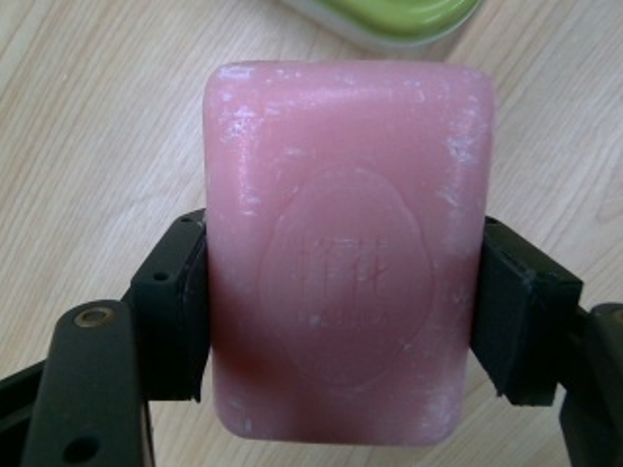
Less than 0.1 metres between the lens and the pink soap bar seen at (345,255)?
yes
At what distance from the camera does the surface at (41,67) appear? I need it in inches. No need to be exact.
Estimated at 6 inches.
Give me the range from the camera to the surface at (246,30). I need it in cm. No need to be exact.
Looks like 14 centimetres.
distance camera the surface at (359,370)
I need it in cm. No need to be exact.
Maybe 8 centimetres.
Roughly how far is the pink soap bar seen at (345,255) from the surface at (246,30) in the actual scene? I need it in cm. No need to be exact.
Estimated: 10 centimetres.
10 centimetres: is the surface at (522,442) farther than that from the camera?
yes
